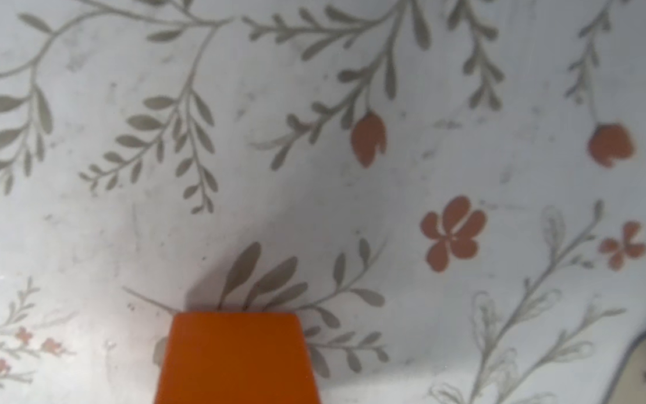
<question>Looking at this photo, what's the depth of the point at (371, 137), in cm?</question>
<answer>roughly 9.0 centimeters</answer>
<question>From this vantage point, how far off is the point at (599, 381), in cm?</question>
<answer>roughly 12.8 centimeters</answer>
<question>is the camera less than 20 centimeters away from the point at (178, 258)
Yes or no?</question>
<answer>yes</answer>
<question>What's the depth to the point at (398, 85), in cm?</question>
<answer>roughly 8.9 centimeters</answer>
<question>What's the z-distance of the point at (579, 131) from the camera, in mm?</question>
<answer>roughly 104 millimeters</answer>
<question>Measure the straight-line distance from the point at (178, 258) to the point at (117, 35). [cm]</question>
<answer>roughly 4.6 centimeters</answer>
